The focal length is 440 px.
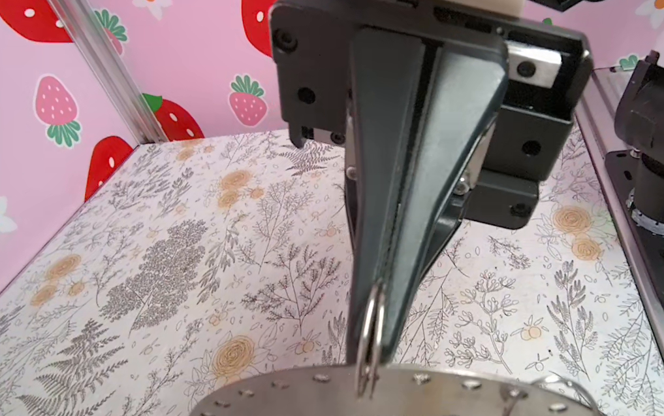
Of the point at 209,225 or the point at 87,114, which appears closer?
the point at 209,225

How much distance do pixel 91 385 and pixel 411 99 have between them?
46.6 centimetres

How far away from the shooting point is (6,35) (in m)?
0.684

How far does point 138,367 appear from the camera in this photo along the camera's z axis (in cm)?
47.0

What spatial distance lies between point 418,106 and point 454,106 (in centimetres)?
1.2

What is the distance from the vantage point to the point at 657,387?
0.290m

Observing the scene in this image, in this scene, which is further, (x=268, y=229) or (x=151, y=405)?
(x=268, y=229)

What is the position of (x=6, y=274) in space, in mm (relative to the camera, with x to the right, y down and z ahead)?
(-406, 76, 666)

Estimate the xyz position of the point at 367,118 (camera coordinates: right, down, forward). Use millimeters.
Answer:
(10, -22, 115)

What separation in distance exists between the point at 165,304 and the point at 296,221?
158 mm

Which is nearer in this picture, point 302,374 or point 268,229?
point 302,374

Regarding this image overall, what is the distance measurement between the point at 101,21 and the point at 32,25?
0.290 ft

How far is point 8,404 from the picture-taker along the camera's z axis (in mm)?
489

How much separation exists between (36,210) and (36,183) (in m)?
0.036

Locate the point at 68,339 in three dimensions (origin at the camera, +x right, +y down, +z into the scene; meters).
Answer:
(-0.265, 0.125, 0.529)

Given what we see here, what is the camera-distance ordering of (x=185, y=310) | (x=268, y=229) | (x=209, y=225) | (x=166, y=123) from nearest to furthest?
(x=185, y=310) → (x=268, y=229) → (x=209, y=225) → (x=166, y=123)

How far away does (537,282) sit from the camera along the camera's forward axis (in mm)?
384

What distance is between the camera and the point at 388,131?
113mm

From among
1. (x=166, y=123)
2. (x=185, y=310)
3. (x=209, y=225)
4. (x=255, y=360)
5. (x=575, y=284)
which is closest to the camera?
(x=575, y=284)

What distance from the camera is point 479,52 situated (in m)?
0.118

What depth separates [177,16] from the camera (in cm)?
73.0

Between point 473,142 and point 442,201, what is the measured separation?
0.018m

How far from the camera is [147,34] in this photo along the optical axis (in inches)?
30.14
